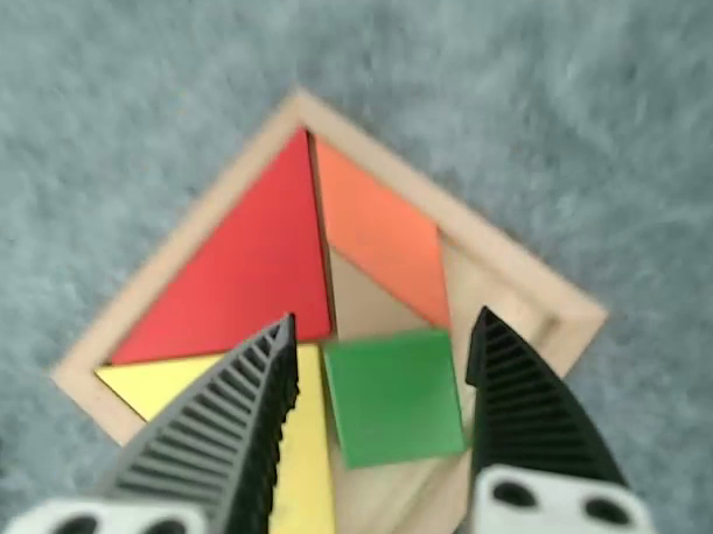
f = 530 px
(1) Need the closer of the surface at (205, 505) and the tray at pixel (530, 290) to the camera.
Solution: surface at (205, 505)
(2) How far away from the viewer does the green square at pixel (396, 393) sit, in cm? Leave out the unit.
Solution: 15.1
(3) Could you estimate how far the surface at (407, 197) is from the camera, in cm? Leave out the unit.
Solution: 16.6
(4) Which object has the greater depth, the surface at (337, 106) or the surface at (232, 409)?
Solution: surface at (337, 106)
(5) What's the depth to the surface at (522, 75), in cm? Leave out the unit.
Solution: 18.1
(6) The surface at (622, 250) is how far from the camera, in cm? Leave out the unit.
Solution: 16.8
